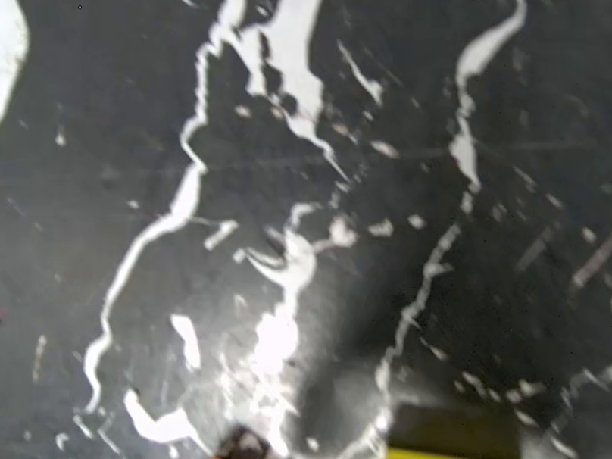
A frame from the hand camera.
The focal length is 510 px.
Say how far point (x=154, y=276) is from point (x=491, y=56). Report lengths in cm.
About 7.9 centimeters
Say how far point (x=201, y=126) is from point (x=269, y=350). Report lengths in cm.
About 4.4 centimeters
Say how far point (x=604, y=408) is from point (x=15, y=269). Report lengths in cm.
About 12.5 centimeters
